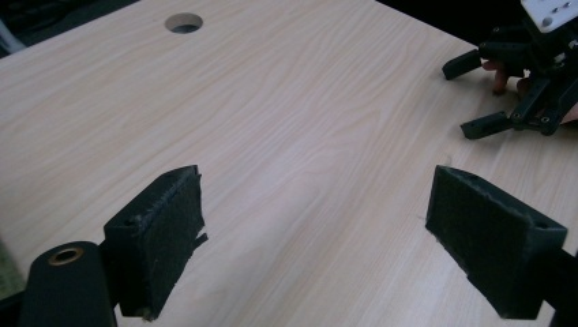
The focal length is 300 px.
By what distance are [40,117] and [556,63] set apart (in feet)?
1.655

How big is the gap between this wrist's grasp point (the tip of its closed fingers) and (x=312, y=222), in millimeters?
145

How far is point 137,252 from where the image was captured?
0.064 meters

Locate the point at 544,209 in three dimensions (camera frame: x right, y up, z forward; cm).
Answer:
(24.3, -4.4, 27.7)

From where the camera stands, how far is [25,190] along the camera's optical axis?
0.247m

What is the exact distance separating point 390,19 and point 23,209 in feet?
1.613

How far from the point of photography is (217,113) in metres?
0.310

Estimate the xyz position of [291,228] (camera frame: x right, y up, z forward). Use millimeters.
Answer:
(3, -54, 246)

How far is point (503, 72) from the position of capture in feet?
1.115

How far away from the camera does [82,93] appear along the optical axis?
31.2cm

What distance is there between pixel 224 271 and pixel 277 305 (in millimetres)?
47

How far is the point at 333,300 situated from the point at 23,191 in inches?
10.58

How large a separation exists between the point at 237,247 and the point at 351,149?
146mm

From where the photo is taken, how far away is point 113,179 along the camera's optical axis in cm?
25.9

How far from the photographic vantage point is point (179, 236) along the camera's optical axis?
0.267 feet

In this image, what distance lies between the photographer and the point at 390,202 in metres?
0.268

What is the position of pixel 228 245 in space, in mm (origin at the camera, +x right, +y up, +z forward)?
(-47, -66, 234)

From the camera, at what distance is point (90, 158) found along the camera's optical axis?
268 mm

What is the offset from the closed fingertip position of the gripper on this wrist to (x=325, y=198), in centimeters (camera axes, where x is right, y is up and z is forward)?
(2.3, -2.5, 15.2)

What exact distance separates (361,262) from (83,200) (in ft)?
0.771

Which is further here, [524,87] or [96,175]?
[524,87]

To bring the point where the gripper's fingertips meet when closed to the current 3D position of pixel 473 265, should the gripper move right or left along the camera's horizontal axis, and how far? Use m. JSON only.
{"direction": "right", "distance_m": 0.039}

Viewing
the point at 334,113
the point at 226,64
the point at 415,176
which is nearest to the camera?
the point at 415,176

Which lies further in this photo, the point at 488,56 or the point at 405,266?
the point at 488,56

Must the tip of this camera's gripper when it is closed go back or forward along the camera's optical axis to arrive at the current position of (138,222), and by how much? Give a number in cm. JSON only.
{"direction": "back", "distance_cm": 4.8}

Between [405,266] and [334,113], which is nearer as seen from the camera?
[405,266]

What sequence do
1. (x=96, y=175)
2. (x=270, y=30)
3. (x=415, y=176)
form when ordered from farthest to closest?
(x=270, y=30) > (x=415, y=176) > (x=96, y=175)
